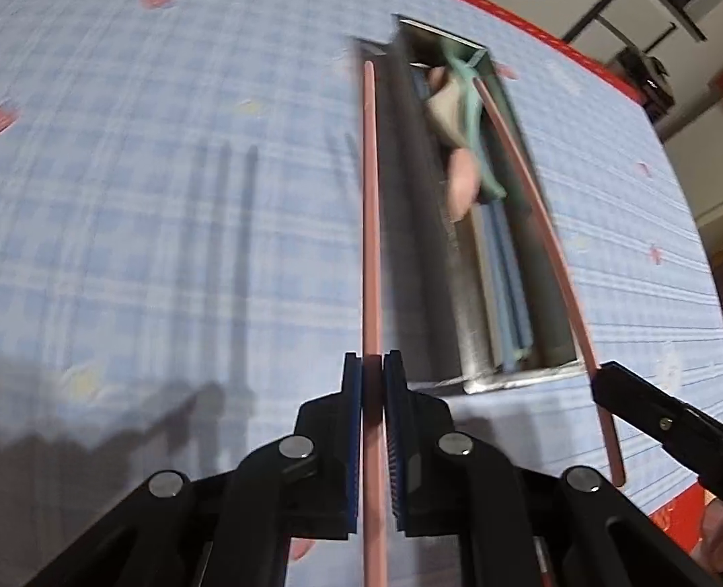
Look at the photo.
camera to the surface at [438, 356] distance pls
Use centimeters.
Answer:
Around 22.5 centimeters
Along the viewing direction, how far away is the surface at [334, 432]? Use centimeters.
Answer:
Around 8.8 centimeters
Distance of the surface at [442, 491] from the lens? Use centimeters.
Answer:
Around 7.3 centimeters
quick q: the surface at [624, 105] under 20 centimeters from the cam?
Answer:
No
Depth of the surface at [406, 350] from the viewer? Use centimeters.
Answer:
Around 22.6 centimeters
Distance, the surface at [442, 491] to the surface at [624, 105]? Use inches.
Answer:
Around 27.6 inches
